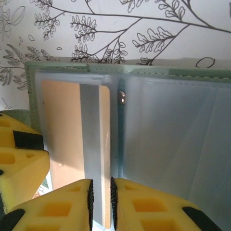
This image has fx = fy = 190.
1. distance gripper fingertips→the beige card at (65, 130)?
I estimate 3.9 centimeters.
